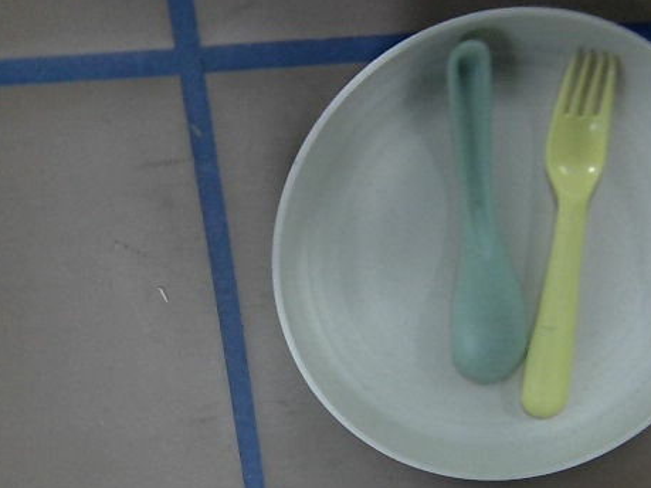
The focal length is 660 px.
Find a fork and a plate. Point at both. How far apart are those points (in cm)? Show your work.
Fork: at (582, 115), depth ≈ 26.8 cm
Plate: at (365, 254), depth ≈ 29.8 cm
Difference across the image ≈ 10.3 cm
Depth difference = 29.8 - 26.8 = 3.0 cm
Straight-line distance = √(difference across the image² + depth difference²) = √(10.3² + 3.0²) = 10.7 cm
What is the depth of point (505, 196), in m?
0.293
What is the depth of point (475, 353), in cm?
30.7
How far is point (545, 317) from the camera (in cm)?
29.8
